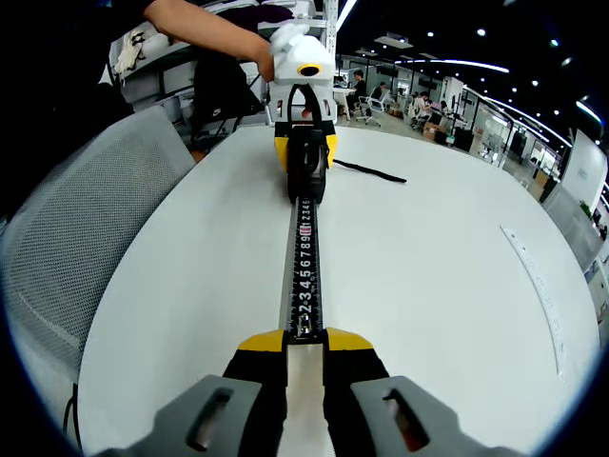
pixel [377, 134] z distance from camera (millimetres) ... 526
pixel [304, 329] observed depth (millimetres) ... 122
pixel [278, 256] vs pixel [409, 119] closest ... pixel [278, 256]
